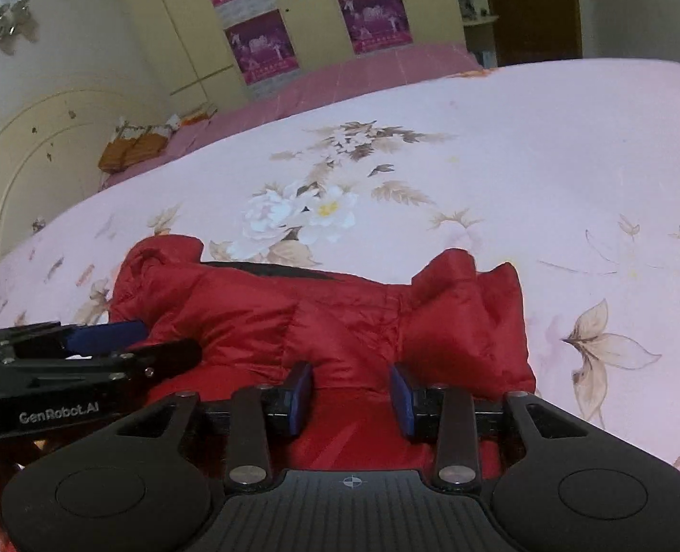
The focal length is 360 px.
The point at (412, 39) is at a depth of 1.852 meters.
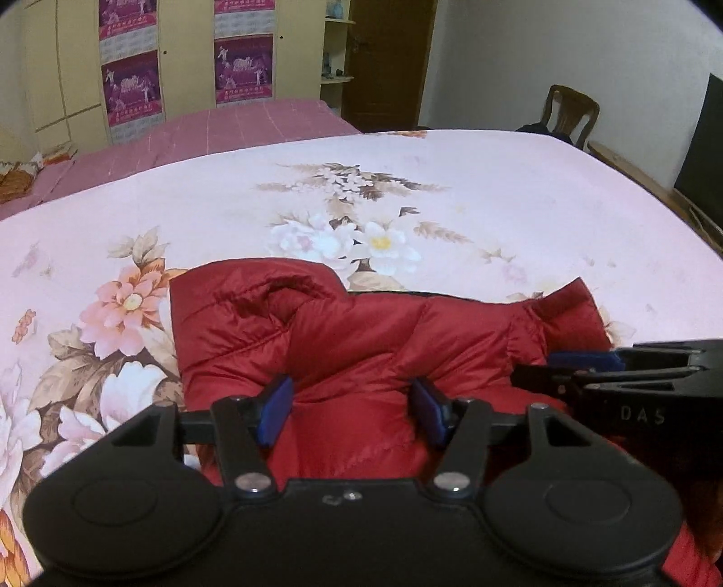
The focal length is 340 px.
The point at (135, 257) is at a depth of 0.227 meters.
